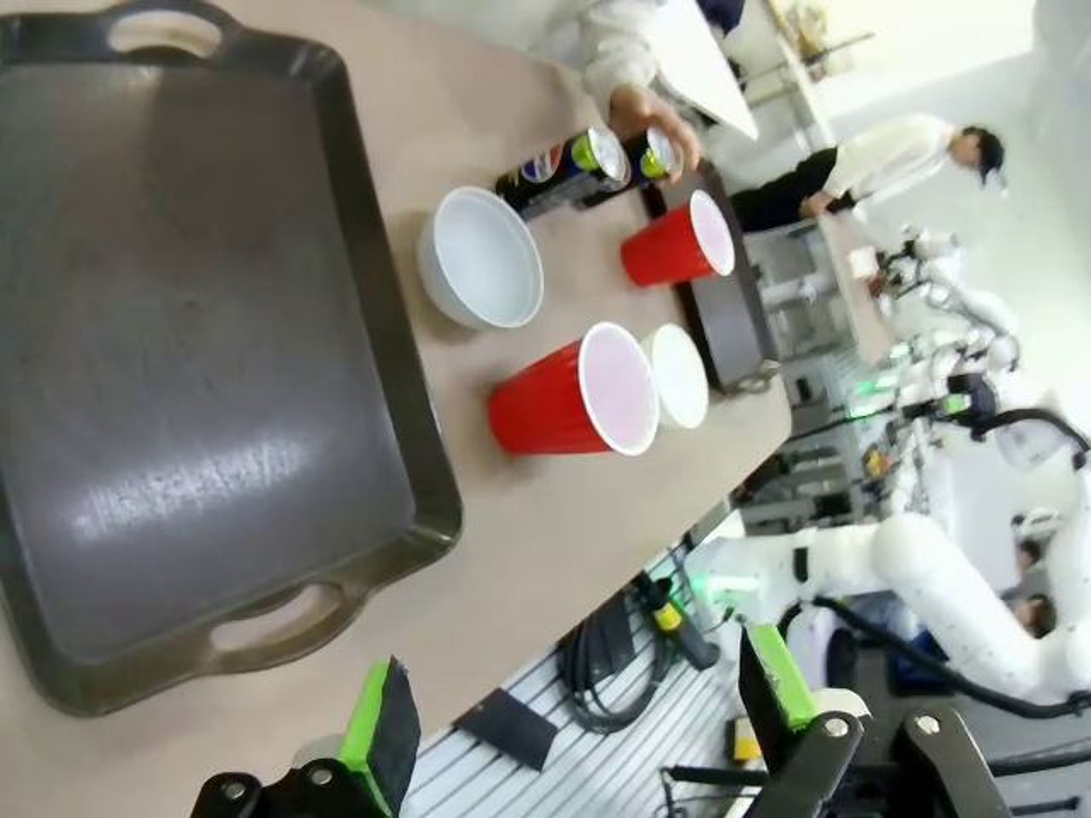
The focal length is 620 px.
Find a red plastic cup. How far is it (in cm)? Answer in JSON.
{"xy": [588, 399], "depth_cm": 45.7}
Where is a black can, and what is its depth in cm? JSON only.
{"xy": [588, 161], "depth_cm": 49.8}
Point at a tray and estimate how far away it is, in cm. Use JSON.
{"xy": [222, 443], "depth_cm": 31.8}
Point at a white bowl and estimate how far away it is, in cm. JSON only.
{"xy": [479, 259], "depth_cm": 51.0}
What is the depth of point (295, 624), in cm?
33.4
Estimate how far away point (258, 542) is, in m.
0.324
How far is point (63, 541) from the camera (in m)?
0.235
